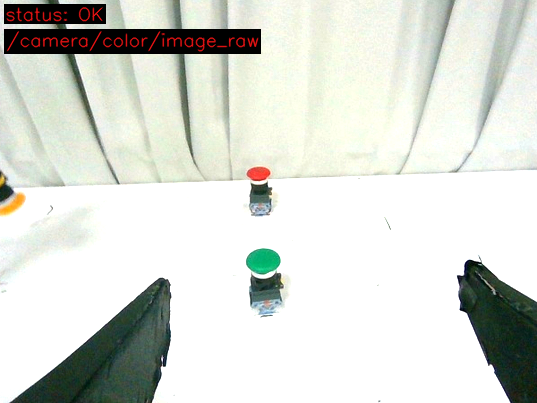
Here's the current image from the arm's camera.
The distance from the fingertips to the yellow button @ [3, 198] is 42.5cm.
